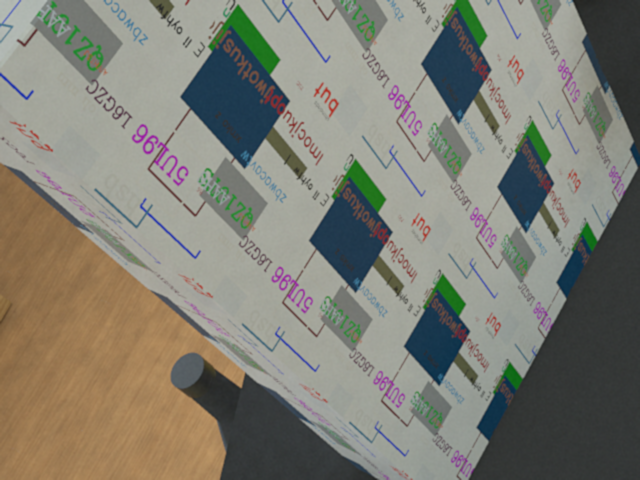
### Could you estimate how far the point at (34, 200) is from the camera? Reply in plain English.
The distance between the camera and the point at (34, 200) comes out to 275.6 centimetres.

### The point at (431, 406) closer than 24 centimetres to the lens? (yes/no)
no

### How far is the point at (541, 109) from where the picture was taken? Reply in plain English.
The point at (541, 109) sits 44.8 centimetres from the camera.

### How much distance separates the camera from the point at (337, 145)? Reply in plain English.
The point at (337, 145) appears at a camera distance of 36.0 centimetres.

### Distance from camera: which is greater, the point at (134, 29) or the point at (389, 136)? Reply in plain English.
Seen from the camera, of the point at (134, 29) and the point at (389, 136) the further one is the point at (389, 136).

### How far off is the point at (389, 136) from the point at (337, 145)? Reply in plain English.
A straight line from the point at (337, 145) to the point at (389, 136) would be 2.7 centimetres long.

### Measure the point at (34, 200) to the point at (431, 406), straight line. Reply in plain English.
The distance separating the point at (34, 200) and the point at (431, 406) is roughly 244.9 centimetres.

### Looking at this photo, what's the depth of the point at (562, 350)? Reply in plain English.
The point at (562, 350) has a depth from the camera of 49.0 centimetres.

